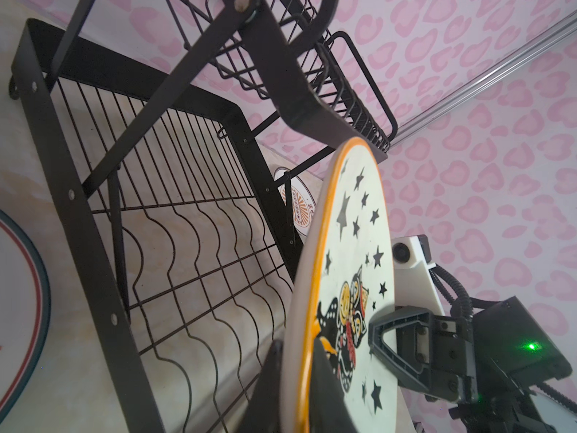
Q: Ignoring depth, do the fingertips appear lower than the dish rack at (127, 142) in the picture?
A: Yes.
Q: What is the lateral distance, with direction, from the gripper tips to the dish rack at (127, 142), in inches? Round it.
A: Roughly 4 in to the left for the dish rack at (127, 142).
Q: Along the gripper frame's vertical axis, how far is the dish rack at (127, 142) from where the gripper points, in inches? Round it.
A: The up/down move of the end effector in its own frame that lines it up with the dish rack at (127, 142) is 2 in up.
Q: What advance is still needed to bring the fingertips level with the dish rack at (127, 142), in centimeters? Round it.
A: I'd say 10 cm.
